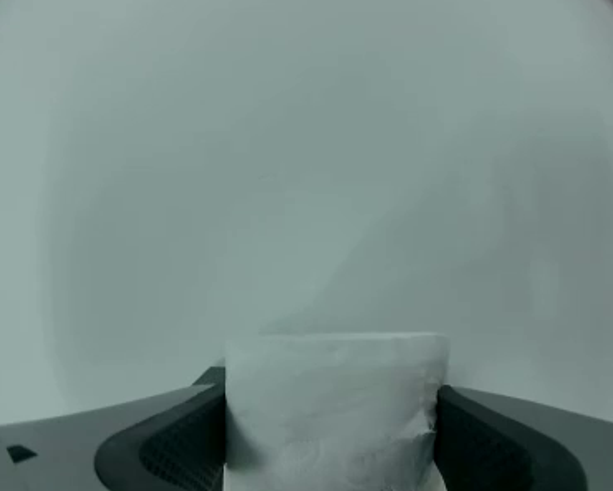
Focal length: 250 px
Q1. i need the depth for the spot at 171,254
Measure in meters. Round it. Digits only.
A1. 0.17

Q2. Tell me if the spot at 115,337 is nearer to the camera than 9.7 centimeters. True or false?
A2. False.

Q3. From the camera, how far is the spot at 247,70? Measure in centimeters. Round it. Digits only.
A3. 17

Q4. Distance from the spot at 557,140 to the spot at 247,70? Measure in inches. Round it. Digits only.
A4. 11

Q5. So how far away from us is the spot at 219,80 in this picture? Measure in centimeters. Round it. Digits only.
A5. 17

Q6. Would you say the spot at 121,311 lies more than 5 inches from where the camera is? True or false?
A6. True.

